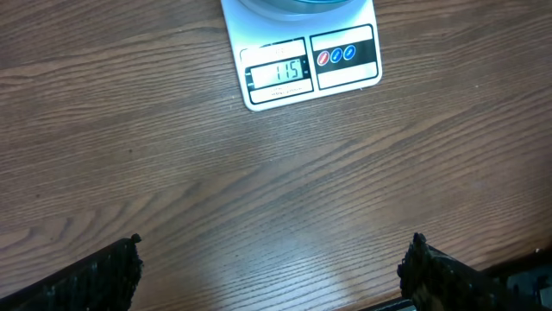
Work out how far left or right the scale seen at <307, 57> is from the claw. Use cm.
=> 3.2 cm right
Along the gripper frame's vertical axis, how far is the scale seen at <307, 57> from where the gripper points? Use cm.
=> 3.6 cm up
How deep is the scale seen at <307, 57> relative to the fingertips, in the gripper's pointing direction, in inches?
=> 9.3 in
